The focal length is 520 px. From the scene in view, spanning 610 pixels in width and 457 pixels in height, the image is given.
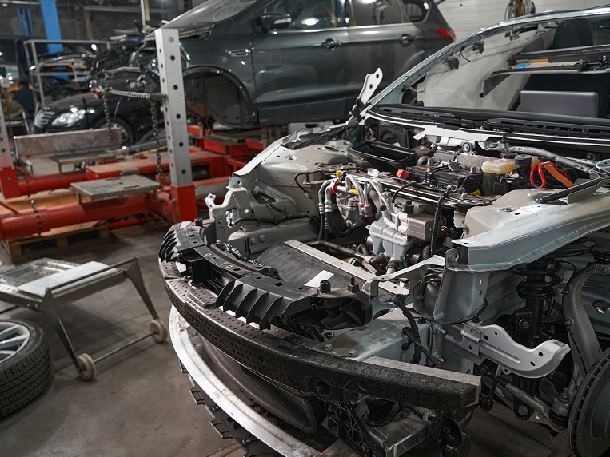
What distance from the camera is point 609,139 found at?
1.96 metres

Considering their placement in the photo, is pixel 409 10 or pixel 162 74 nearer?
pixel 162 74

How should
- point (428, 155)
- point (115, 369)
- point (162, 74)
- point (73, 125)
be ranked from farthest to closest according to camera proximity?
point (73, 125) > point (162, 74) > point (115, 369) > point (428, 155)

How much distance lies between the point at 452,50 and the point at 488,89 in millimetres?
397

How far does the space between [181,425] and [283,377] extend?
1205 millimetres

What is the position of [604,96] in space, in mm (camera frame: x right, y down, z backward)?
(1664, -734, -2807)

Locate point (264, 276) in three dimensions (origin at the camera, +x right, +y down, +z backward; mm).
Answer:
(-132, 155, -1684)

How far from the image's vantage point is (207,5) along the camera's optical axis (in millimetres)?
5338

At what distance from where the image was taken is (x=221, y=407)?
1817 mm

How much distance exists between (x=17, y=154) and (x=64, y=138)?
21.0 inches

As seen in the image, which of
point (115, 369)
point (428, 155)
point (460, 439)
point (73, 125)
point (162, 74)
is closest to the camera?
point (460, 439)

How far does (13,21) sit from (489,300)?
654 inches

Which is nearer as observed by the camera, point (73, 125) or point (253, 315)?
point (253, 315)

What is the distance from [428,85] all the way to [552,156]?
4.63 ft

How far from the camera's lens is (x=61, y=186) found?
18.9 feet

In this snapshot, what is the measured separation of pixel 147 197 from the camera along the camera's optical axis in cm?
484

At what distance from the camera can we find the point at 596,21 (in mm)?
3224

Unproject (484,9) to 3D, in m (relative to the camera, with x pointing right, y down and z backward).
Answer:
(2.55, -3.11, -7.28)

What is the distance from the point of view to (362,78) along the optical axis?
5484 millimetres

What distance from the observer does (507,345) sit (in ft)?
4.77

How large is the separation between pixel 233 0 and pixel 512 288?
4.38 metres

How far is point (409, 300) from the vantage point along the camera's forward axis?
5.07 feet

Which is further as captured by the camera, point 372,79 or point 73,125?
point 73,125
